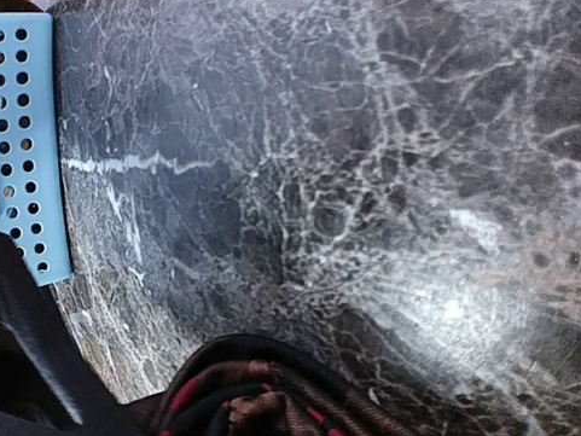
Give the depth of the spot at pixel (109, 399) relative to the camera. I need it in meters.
roughly 0.08 metres

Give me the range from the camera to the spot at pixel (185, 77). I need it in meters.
roughly 0.11 metres

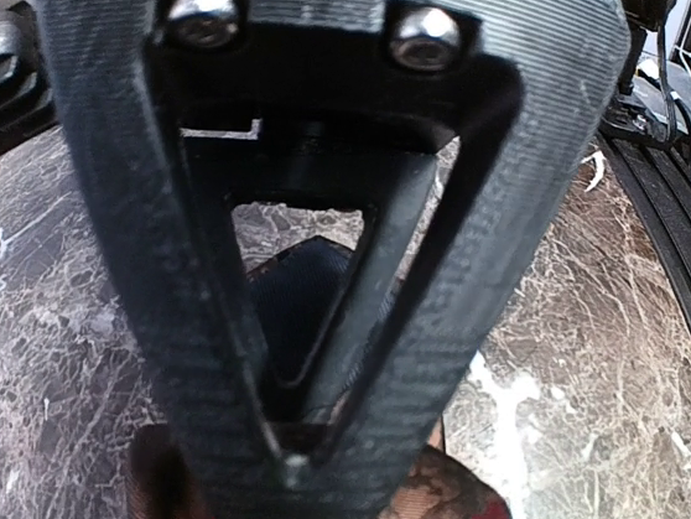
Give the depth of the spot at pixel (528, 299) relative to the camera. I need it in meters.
roughly 0.15 metres

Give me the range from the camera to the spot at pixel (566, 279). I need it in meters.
roughly 0.16 metres

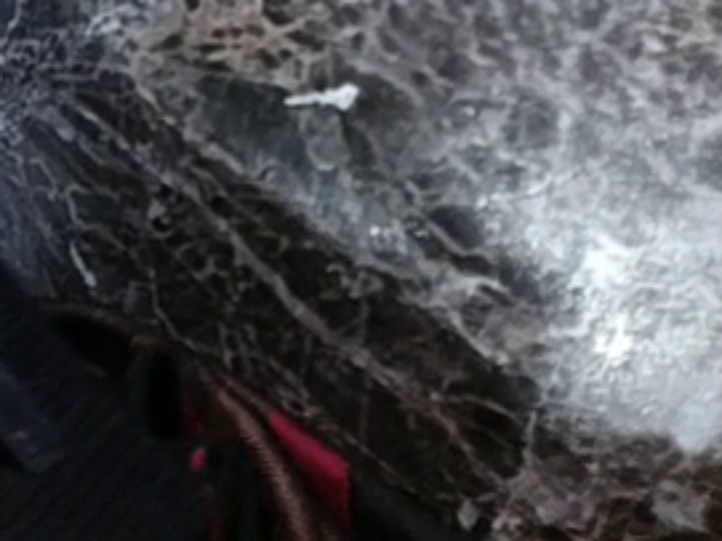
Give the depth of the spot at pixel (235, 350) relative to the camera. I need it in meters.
roughly 0.10 metres

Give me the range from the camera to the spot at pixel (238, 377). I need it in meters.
roughly 0.10 metres

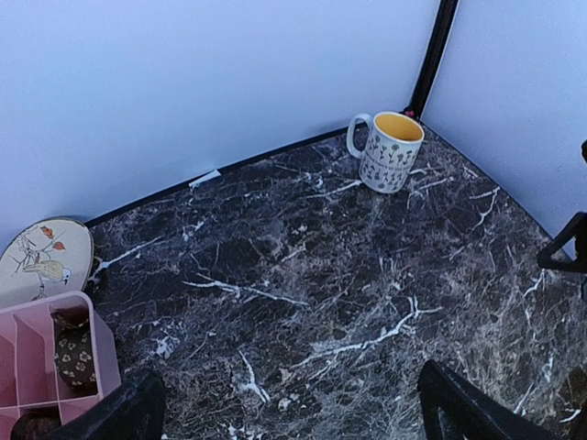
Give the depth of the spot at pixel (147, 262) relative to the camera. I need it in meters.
roughly 0.42 metres

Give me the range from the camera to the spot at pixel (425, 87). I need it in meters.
roughly 0.72 metres

